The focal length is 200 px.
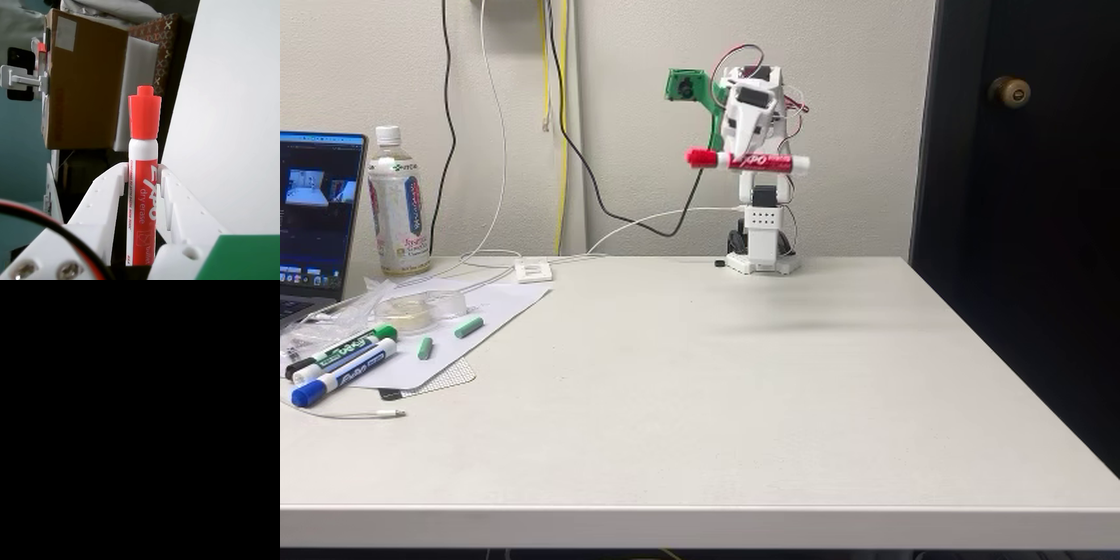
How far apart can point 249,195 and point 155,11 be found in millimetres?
1235

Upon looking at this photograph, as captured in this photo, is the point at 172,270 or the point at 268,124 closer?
the point at 172,270

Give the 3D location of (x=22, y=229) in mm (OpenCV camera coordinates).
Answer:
(-1560, 1190, 2704)

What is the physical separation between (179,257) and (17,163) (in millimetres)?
3051

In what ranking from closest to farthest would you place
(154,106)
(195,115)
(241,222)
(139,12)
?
1. (154,106)
2. (241,222)
3. (195,115)
4. (139,12)

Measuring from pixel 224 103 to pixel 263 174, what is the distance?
127mm

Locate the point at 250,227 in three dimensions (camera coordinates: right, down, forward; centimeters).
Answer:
(16.5, 13.1, 29.9)

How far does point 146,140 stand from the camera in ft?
0.458

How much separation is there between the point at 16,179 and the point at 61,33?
249.9 centimetres

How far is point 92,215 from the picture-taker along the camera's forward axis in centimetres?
8.9

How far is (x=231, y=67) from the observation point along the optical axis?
0.321 m

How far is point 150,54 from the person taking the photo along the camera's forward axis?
1000 millimetres

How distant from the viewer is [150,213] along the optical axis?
0.146 m

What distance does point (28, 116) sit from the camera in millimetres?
2528

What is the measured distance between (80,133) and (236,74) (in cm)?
81.9

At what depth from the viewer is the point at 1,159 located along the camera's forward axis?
255.9cm

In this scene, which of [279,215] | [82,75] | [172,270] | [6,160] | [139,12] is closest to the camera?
[172,270]

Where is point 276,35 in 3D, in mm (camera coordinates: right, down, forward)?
(177, -136, 259)

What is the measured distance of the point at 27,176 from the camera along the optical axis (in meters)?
2.766

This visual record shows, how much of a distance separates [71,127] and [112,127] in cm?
20.4

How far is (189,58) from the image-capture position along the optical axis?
40.8cm

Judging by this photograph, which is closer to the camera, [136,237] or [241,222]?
[136,237]
